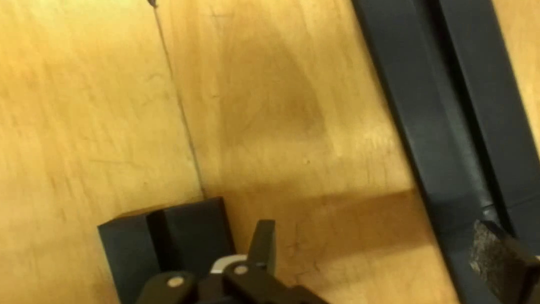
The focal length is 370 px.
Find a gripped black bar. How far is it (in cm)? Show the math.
Position in the image: (429, 86)
Edges: (413, 168), (528, 129)
Size in pixels = sqrt((528 - 413)^2 + (168 - 129)^2) = 121 px
Real size ≈ 6.7 cm
Distance from the camera = focal length * real size / size in pixels = 370 * 6.7 / 121 = 20.5 cm
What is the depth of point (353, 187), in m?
0.207
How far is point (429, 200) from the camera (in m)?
0.205
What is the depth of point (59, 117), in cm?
19.4
